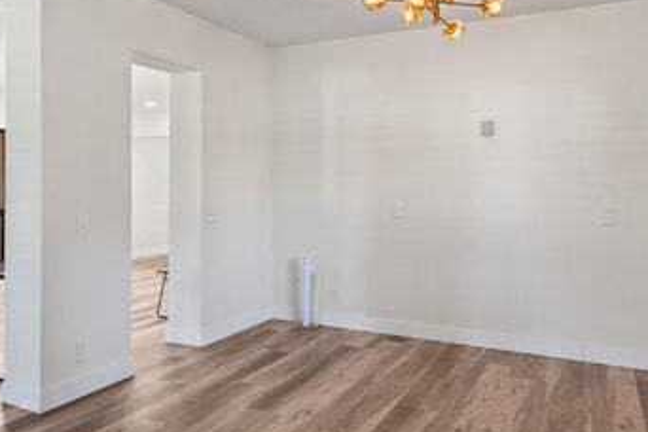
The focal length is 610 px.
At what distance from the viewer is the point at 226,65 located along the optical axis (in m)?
4.97

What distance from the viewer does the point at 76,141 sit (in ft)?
11.1

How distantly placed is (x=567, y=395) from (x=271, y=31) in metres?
3.40

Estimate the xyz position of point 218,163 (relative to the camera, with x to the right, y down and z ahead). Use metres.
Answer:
(-0.88, -0.43, 4.93)

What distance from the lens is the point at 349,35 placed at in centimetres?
533

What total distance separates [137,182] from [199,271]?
6.87m

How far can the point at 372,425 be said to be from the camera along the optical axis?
132 inches

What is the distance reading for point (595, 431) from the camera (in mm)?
3499

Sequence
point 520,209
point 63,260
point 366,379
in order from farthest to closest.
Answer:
point 520,209 → point 366,379 → point 63,260

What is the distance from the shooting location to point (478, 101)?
5078 millimetres

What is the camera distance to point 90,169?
3.50 m

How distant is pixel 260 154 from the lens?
18.3ft

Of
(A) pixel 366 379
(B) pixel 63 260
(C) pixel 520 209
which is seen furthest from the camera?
(C) pixel 520 209

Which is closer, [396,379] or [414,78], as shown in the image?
[396,379]

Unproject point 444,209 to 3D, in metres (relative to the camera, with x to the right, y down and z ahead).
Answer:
(0.94, -0.06, 5.22)

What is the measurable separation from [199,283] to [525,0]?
3.12 m

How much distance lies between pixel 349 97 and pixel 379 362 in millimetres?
2313

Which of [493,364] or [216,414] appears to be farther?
[493,364]

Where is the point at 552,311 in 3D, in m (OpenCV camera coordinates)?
(1.64, 0.70, 4.93)

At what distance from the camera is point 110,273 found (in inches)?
147

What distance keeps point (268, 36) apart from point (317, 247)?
194 centimetres

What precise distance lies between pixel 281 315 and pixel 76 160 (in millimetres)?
2890

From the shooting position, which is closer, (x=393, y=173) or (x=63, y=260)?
(x=63, y=260)
